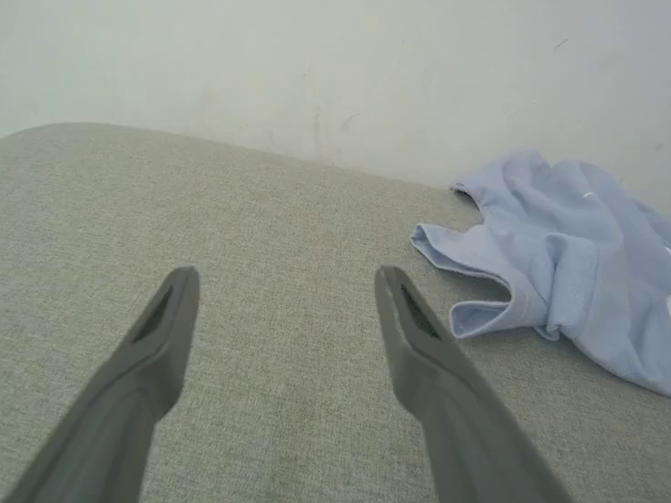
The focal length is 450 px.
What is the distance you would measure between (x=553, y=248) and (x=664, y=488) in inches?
4.83

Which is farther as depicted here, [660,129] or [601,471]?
[660,129]

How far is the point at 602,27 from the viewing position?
0.45 metres

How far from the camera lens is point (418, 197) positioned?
0.38 meters

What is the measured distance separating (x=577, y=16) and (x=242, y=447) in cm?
50.1

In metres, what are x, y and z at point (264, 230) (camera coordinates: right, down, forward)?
(-0.048, -0.014, 0.295)

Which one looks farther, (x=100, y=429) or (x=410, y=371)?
(x=410, y=371)

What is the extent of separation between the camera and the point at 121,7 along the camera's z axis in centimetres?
48.9

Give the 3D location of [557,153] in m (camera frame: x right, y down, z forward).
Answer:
(0.264, -0.116, 0.542)

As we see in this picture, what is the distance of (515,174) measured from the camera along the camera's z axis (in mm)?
388

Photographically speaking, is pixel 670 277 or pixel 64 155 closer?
pixel 670 277

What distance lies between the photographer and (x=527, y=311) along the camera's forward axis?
9.09 inches

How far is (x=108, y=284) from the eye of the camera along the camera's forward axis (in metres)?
0.23

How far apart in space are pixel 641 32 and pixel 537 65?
0.334 feet

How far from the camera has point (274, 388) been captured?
7.90 inches

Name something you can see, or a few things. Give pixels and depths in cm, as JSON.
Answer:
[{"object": "white wall", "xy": [306, 16], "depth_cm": 47.6}]

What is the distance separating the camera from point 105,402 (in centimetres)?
6.7

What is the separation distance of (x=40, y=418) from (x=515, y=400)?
0.673 feet
